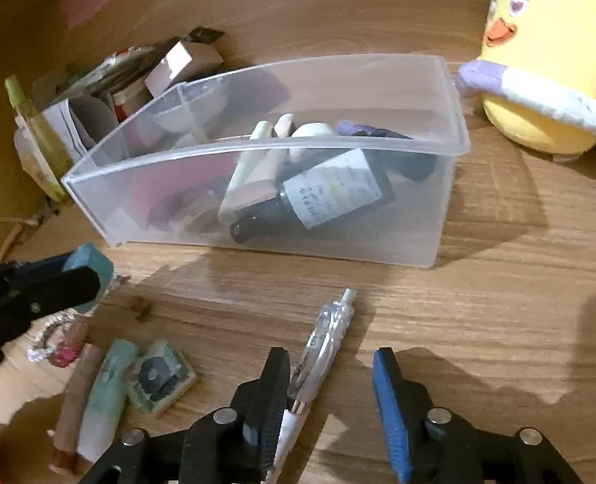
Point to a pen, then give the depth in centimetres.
x=321, y=342, 12.7 centimetres

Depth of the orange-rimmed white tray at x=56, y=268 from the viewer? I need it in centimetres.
not visible

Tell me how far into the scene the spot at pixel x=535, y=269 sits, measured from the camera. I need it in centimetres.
13.2

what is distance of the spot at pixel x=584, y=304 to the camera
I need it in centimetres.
10.8

